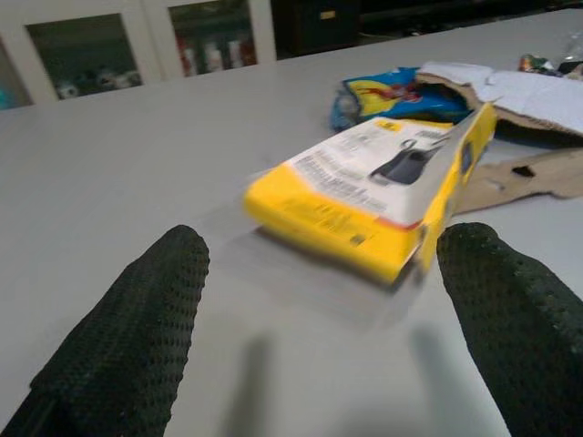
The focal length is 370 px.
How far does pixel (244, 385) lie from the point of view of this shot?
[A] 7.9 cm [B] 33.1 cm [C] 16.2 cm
[C] 16.2 cm
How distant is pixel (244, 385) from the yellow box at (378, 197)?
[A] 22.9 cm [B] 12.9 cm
[B] 12.9 cm
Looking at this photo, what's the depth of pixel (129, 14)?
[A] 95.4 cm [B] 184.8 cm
[A] 95.4 cm
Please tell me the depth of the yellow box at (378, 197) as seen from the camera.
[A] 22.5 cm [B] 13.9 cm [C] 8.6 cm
[A] 22.5 cm
